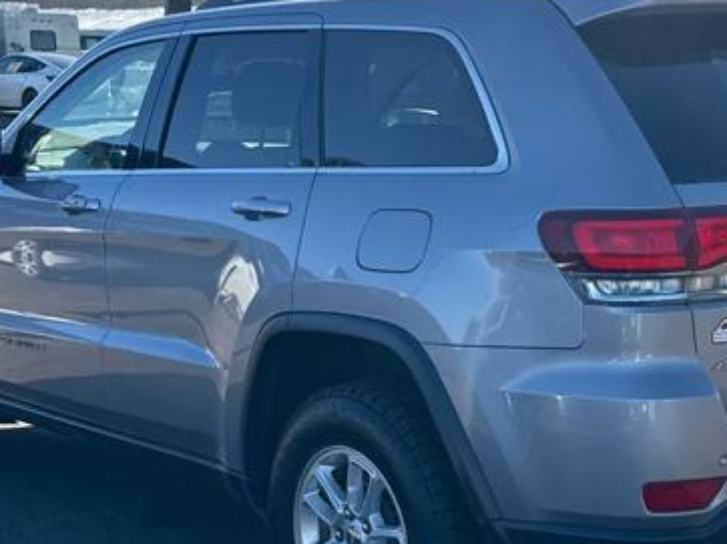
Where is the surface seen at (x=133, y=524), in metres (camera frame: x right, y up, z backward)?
(-0.86, -0.95, -5.06)

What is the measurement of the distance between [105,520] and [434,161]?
234 cm

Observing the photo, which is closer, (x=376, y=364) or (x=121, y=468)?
(x=376, y=364)

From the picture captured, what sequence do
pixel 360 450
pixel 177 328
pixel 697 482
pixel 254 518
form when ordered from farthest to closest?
pixel 254 518
pixel 177 328
pixel 360 450
pixel 697 482

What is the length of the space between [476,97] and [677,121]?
531mm

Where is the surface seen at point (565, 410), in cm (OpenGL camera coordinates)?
(46, -32, -305)

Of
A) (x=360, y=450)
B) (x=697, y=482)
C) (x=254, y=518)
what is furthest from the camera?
(x=254, y=518)

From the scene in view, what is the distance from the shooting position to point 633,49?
11.0 feet

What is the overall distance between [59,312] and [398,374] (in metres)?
1.72

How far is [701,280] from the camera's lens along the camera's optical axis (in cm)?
302

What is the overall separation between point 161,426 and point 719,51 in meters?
2.16

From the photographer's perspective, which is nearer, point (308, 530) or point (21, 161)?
point (308, 530)

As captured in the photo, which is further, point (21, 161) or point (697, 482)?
point (21, 161)

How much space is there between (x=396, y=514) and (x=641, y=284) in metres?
0.99

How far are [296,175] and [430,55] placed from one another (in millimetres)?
536

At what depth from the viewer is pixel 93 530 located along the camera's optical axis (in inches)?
197

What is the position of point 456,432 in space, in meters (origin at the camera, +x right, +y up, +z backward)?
(0.23, -0.39, -3.26)

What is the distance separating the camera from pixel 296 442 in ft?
12.5

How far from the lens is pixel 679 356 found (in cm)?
300

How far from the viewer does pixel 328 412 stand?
12.0 ft

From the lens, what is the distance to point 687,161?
3.15m

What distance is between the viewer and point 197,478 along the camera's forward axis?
4359 millimetres

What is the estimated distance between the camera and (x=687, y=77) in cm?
335
